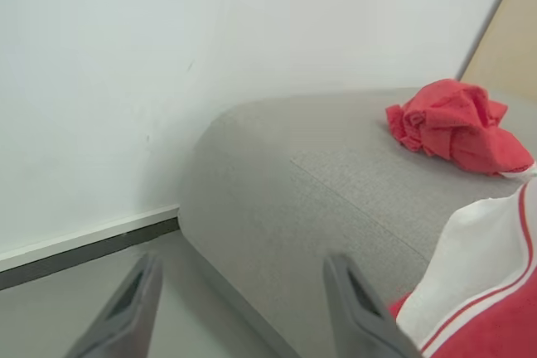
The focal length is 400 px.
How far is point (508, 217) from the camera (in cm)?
22.2
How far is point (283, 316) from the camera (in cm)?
53.8
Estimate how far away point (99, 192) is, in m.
0.65
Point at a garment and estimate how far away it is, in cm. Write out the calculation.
Position in the image: (445, 123)
Edges: (454, 162), (481, 88)
Size in the image = √((481 − 454)² + (162 − 88)²) = 79 px
Actual size ≈ 9.2 cm
Depth = focal length × actual size / size in the image = 400 × 9.2 / 79 = 46.6 cm
